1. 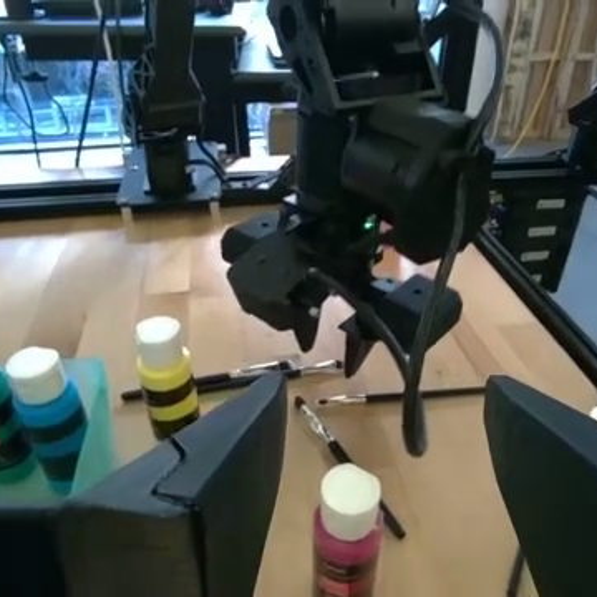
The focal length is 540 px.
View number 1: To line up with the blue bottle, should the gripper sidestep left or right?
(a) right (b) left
b
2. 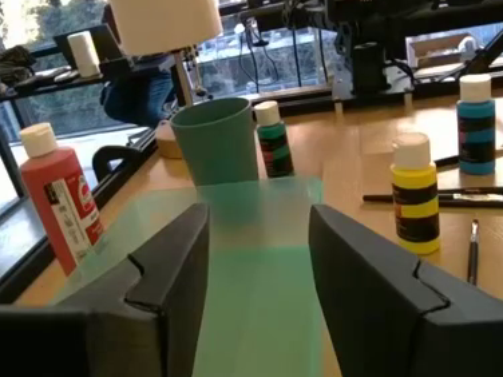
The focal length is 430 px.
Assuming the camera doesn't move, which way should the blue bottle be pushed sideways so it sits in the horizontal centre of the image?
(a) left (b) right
a
